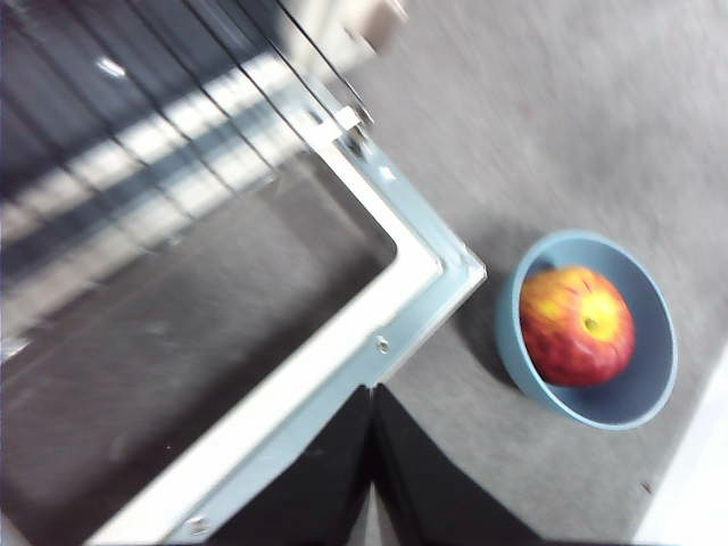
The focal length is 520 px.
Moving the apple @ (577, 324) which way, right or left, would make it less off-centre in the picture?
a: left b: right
a: left
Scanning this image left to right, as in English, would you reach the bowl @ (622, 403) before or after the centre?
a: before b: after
b: after
